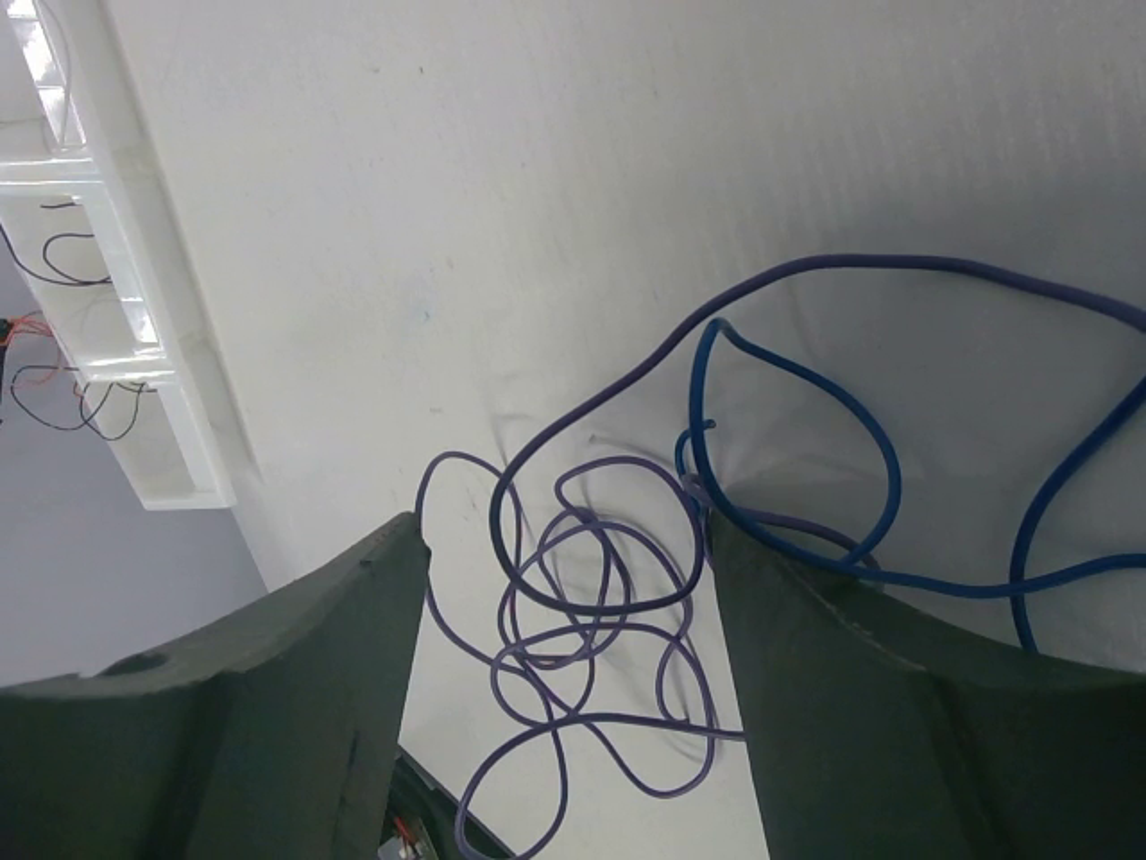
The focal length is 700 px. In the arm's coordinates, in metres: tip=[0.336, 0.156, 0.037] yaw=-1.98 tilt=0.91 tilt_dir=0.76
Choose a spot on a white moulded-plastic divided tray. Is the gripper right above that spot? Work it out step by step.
White moulded-plastic divided tray: pixel (133, 330)
Going straight down, the gripper lands at: (653, 477)
Error right in the picture ≈ -0.401 m
Error up in the picture ≈ -0.080 m, after correcting for the viewing angle (in raw pixels, the point is above the landing spot)
Picture right, in the arm's axes = (cos(yaw), sin(yaw)) = (cos(-1.98), sin(-1.98)) = (-0.398, -0.917)
Picture up, in the arm's axes = (-sin(yaw), cos(yaw)) = (0.917, -0.398)
Move = error right * picture right + error up * picture up = -0.401 * (-0.398, -0.917) + (-0.080) * (0.917, -0.398) = (0.086, 0.400) m
Goal = tip + move = (0.336, 0.156) + (0.086, 0.400) = (0.422, 0.556) m
Length of the move = sqrt(0.086^2 + 0.400^2) = 0.409 m
Lined up (within 0.02 m)? 0.409 >= 0.02, so no
